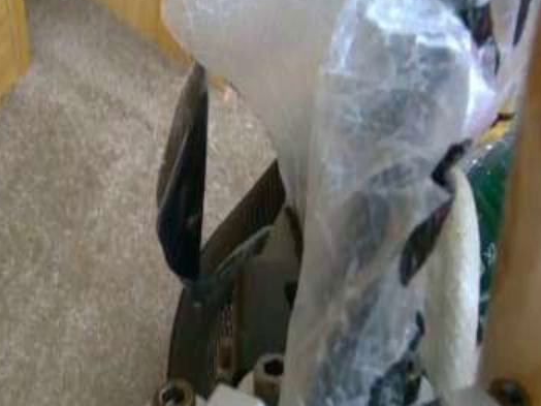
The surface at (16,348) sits 35.8 centimetres from the camera.
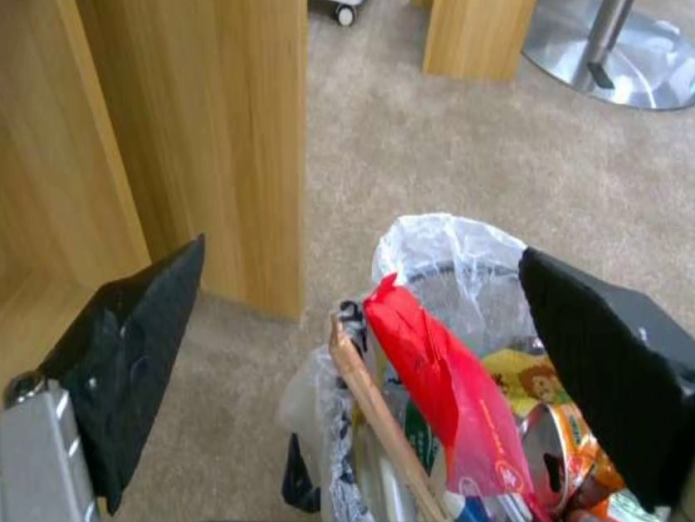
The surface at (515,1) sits 93.4 centimetres from the camera.
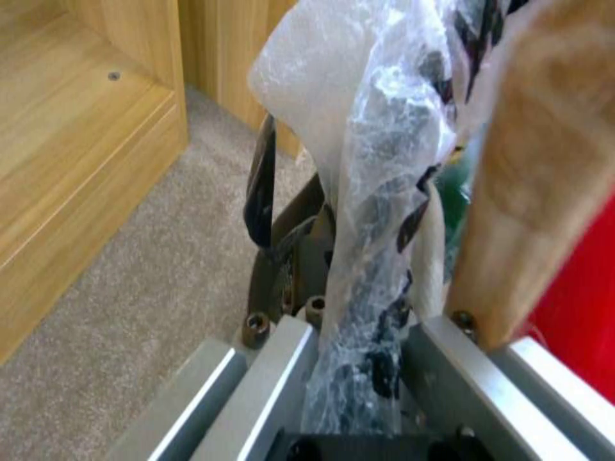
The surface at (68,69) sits 41.7 centimetres from the camera.
